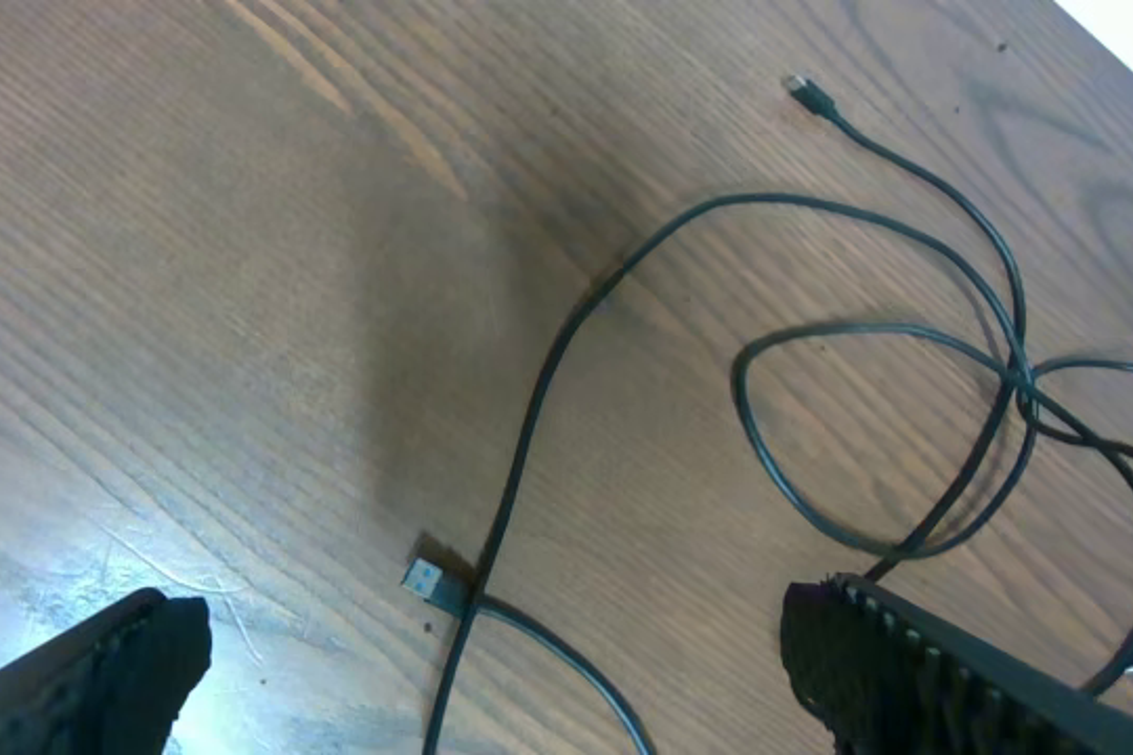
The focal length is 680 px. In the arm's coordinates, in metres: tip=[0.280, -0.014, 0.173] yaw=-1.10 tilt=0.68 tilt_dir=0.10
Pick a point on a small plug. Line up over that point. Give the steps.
Small plug: pixel (804, 91)
Where the gripper would land: (361, 536)
Offset right in the image ≈ 0.220 m
Offset up in the image ≈ 0.227 m
Image right, in the arm's axes = (cos(yaw), sin(yaw)) = (cos(-1.10), sin(-1.10)) = (0.454, -0.891)
Image up, in the arm's axes = (-sin(yaw), cos(yaw)) = (0.891, 0.454)
Move = offset right × image right + offset up × image up = 0.220 × (0.454, -0.891) + 0.227 × (0.891, 0.454) = (0.302, -0.093) m
New position = tip + move = (0.280, -0.014) + (0.302, -0.093) = (0.582, -0.107) m
Length of the move = √(0.302² + (-0.093)²) = 0.316 m
Lined up before the move (within 0.02 m)? 0.316 ≥ 0.02, so no
